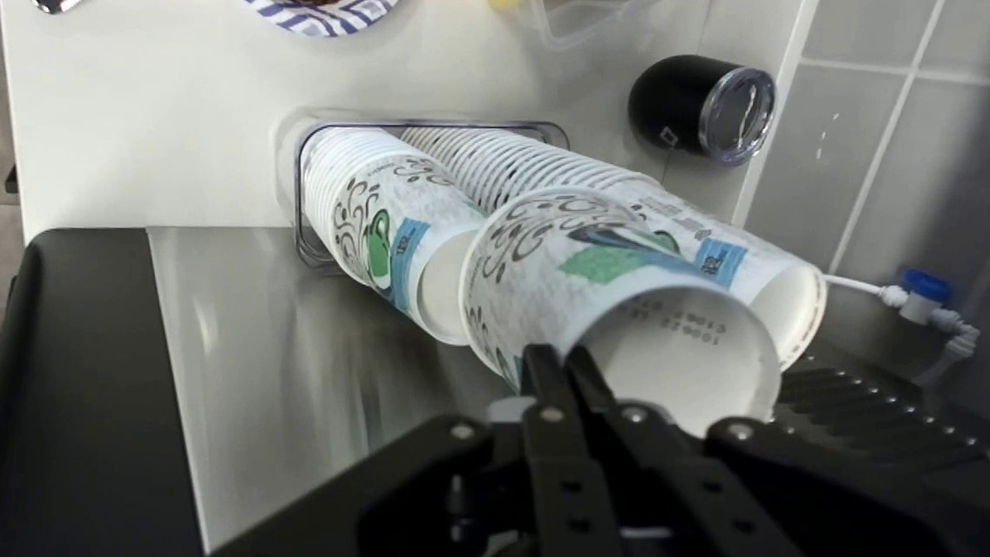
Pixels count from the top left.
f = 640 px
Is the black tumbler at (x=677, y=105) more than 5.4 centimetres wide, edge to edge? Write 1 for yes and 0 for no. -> 1
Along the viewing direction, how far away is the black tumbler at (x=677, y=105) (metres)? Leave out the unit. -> 0.570
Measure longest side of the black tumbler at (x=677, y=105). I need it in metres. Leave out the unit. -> 0.128
